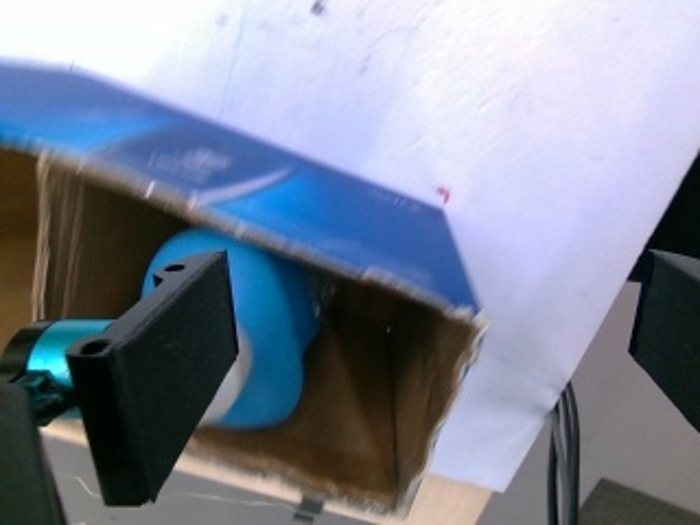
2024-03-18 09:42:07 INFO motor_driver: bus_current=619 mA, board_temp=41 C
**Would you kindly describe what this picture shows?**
Black gripper jaws are in front of an open cardboard box holding a rounded object, with a white surface beside it and dark cables at the lower right.

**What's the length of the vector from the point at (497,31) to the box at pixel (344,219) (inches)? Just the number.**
6.6

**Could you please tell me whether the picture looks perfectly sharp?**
No, it looks somewhat soft and blurry.

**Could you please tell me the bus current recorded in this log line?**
619 mA

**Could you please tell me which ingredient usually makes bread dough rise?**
Yeast

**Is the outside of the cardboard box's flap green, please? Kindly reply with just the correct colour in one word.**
Blue

